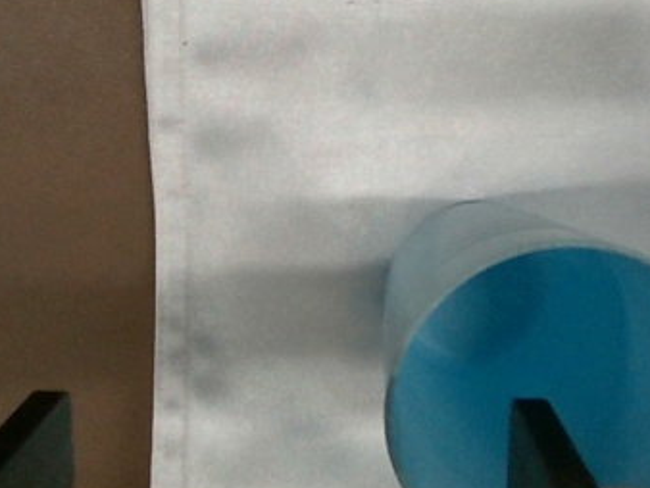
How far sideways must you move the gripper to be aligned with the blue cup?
6.6 cm to the right
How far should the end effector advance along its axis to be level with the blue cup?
About 7.7 cm
